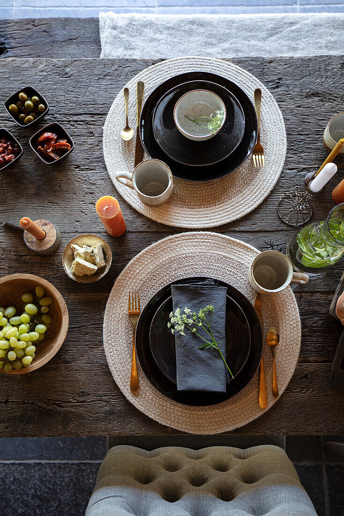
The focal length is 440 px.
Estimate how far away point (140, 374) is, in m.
0.88
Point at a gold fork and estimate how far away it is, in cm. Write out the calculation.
Location: (133, 321)
Edge pixels: (133, 391), (134, 292)
Apparent size = sqrt((134 - 133)^2 + (391 - 292)^2) = 99 px
Real size ≈ 20.3 cm
Depth = focal length * real size / apparent size = 440 * 20.3 / 99 = 90.2 cm
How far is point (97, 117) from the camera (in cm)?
98.8
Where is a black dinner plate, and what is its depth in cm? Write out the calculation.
Location: (172, 386)
Edge pixels: (136, 347), (262, 350)
Apparent size = sqrt((262 - 136)^2 + (350 - 347)^2) = 126 px
Real size ≈ 24.9 cm
Depth = focal length * real size / apparent size = 440 * 24.9 / 126 = 87.0 cm
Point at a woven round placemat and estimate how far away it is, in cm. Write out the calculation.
Location: (184, 266)
Edge pixels: (167, 238), (233, 428)
Apparent size = sqrt((233 - 167)^2 + (428 - 238)^2) = 201 px
Real size ≈ 41.6 cm
Depth = focal length * real size / apparent size = 440 * 41.6 / 201 = 91.1 cm
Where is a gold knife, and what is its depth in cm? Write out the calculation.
Location: (261, 373)
Edge pixels: (258, 293), (263, 408)
Apparent size = sqrt((263 - 258)^2 + (408 - 293)^2) = 115 px
Real size ≈ 22.6 cm
Depth = focal length * real size / apparent size = 440 * 22.6 / 115 = 86.5 cm
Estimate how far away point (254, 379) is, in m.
0.88
